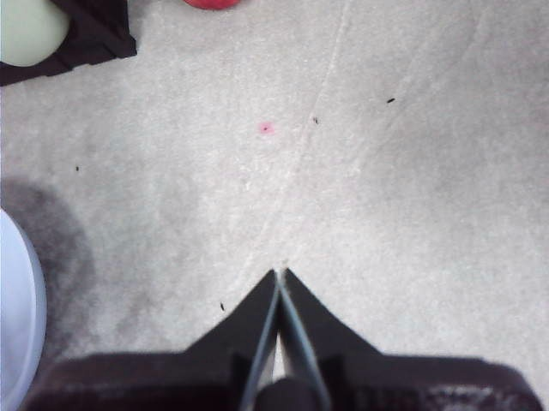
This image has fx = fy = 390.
1. For the hand to aim right at the pale green plate at (30, 29), up or down according to its camera?
Up
2. lateral offset of the pale green plate at (30, 29) from the gripper fingers?
158 mm left
3. What's the camera depth reading for the pale green plate at (30, 29)?
243 mm
